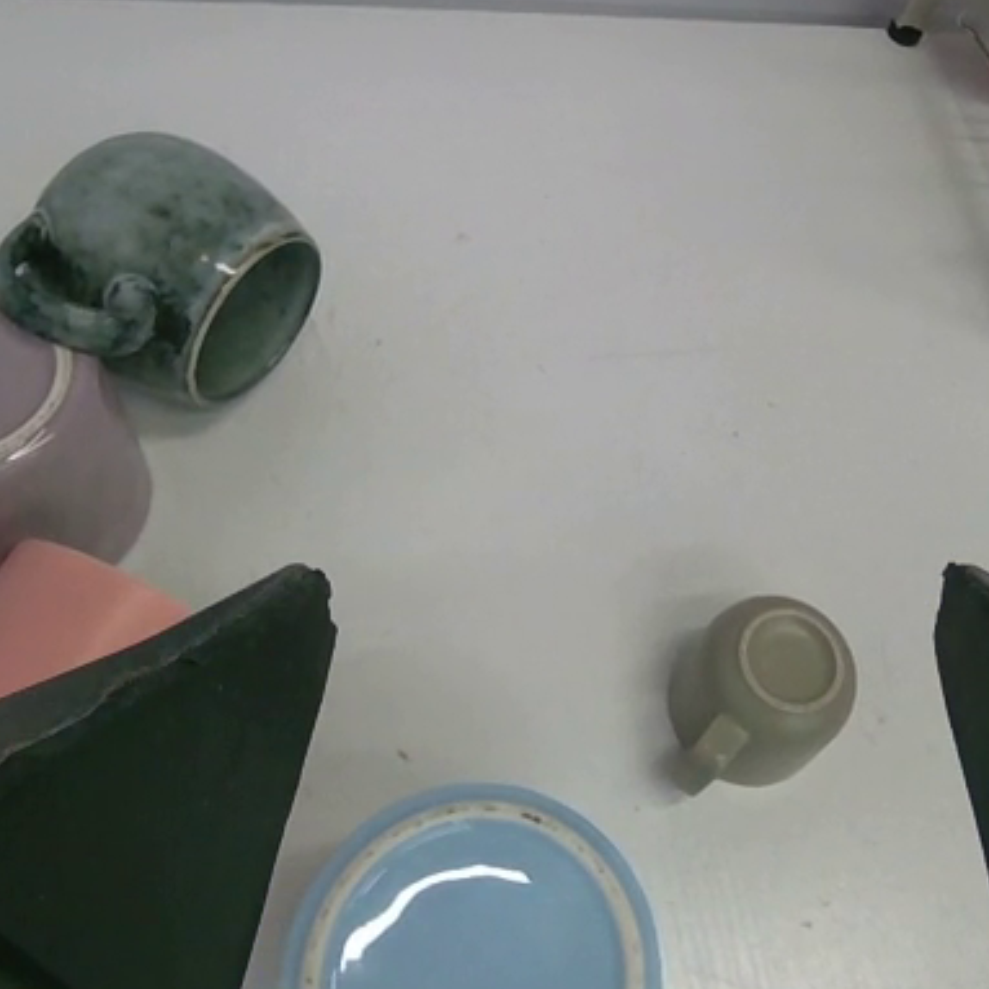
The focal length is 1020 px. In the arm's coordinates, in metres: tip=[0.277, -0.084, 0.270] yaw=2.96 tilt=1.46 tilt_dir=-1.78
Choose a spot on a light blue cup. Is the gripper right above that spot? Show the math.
Light blue cup: pixel (476, 928)
Spot straight below the gripper: (508, 838)
Gap right in the image ≈ -0.006 m
Gap up in the image ≈ -0.023 m
Image right, in the arm's axes = (cos(yaw), sin(yaw)) = (cos(2.96), sin(2.96)) = (-0.984, 0.181)
Image up, in the arm's axes = (-sin(yaw), cos(yaw)) = (-0.181, -0.984)
Move = gap right × image right + gap up × image up = -0.006 × (-0.984, 0.181) + (-0.023) × (-0.181, -0.984) = (0.010, 0.022) m
New position = tip + move = (0.277, -0.084) + (0.010, 0.022) = (0.287, -0.062) m
Length of the move = √(0.010² + 0.022²) = 0.024 m
Lined up (within 0.02 m)? 0.024 ≥ 0.02, so no
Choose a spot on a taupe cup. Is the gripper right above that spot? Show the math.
Taupe cup: pixel (765, 693)
Spot straight below the gripper: (508, 838)
Gap right in the image ≈ 0.090 m
Gap up in the image ≈ 0.062 m
Image right, in the arm's axes = (cos(yaw), sin(yaw)) = (cos(2.96), sin(2.96)) = (-0.984, 0.181)
Image up, in the arm's axes = (-sin(yaw), cos(yaw)) = (-0.181, -0.984)
Move = gap right × image right + gap up × image up = 0.090 × (-0.984, 0.181) + 0.062 × (-0.181, -0.984) = (-0.100, -0.045) m
New position = tip + move = (0.277, -0.084) + (-0.100, -0.045) = (0.177, -0.129) m
Length of the move = √((-0.100)² + (-0.045)²) = 0.110 m
Lined up (within 0.02 m)? 0.110 ≥ 0.02, so no
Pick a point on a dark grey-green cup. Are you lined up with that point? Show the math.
Dark grey-green cup: pixel (156, 262)
Spot straight below the gripper: (508, 838)
Gap right in the image ≈ -0.140 m
Gap up in the image ≈ 0.184 m
Image right, in the arm's axes = (cos(yaw), sin(yaw)) = (cos(2.96), sin(2.96)) = (-0.984, 0.181)
Image up, in the arm's axes = (-sin(yaw), cos(yaw)) = (-0.181, -0.984)
Move = gap right × image right + gap up × image up = -0.140 × (-0.984, 0.181) + 0.184 × (-0.181, -0.984) = (0.104, -0.206) m
New position = tip + move = (0.277, -0.084) + (0.104, -0.206) = (0.381, -0.290) m
Length of the move = √(0.104² + (-0.206)²) = 0.231 m
Lined up (within 0.02 m)? 0.231 ≥ 0.02, so no
